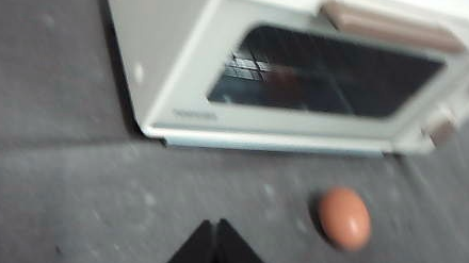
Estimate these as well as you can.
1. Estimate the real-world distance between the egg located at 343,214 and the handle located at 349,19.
19.8 centimetres
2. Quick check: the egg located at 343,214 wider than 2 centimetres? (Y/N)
Y
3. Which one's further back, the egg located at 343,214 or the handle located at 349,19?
the egg
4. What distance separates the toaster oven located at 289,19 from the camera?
35.3 centimetres
